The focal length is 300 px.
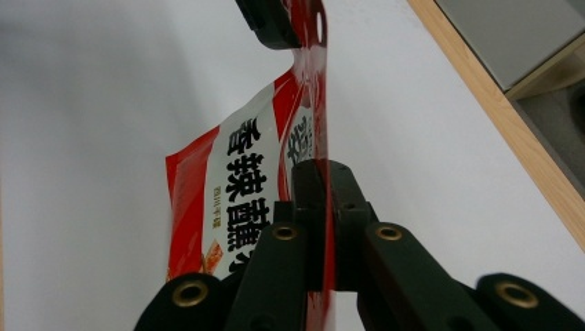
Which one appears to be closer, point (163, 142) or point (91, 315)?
point (91, 315)

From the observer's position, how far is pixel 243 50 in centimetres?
33.6

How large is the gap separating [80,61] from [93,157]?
0.107 metres

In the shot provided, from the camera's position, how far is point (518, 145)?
39.7 centimetres

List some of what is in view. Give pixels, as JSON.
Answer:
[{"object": "red film", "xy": [242, 192]}]

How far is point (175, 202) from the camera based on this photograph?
0.231 meters

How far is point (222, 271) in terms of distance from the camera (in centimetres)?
15.8

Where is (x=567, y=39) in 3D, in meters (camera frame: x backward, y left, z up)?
(-1.079, -0.996, 0.455)

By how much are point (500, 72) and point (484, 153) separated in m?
1.250

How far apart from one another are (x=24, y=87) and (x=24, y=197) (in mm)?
105

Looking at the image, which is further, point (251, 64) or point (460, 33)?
point (460, 33)

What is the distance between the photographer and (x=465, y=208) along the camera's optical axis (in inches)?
12.10

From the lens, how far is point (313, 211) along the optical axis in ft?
0.260

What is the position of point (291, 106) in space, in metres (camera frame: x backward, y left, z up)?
(-0.156, 0.000, 0.030)

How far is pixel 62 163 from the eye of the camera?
9.37 inches

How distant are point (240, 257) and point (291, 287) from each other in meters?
0.105

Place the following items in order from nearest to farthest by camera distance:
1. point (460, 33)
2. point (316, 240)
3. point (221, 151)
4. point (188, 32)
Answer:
point (316, 240), point (221, 151), point (188, 32), point (460, 33)

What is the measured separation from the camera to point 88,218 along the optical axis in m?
0.225
